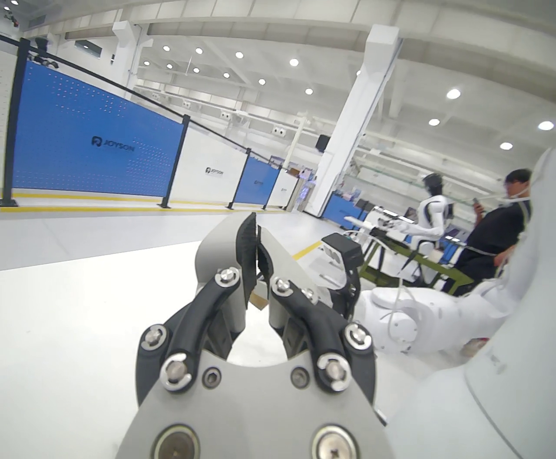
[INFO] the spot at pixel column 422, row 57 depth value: 4.65 m
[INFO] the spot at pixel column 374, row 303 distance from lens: 0.44 m
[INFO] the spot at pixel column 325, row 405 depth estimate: 0.06 m
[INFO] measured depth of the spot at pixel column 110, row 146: 1.97 m
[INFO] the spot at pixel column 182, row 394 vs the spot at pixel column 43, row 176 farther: The spot at pixel column 43, row 176
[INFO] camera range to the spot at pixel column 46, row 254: 1.30 m
